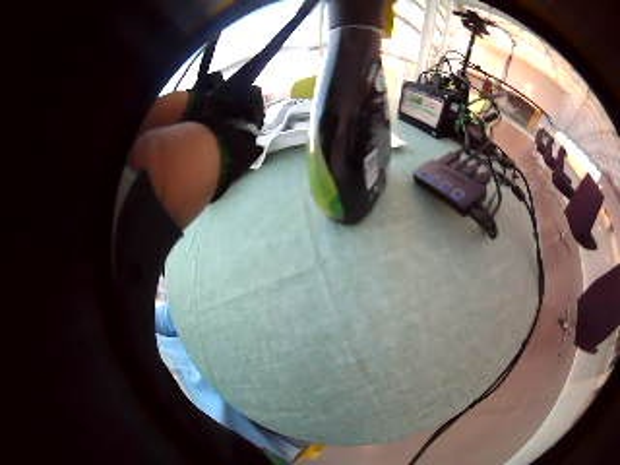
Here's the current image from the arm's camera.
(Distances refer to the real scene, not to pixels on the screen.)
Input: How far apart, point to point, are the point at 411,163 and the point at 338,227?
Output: Approx. 12.3 centimetres
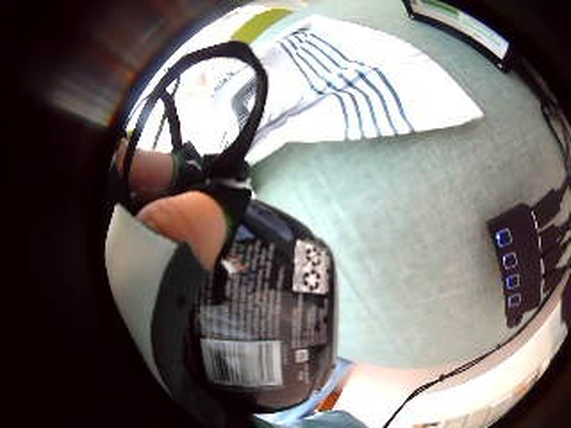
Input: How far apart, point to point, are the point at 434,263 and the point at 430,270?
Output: Approx. 0.8 centimetres
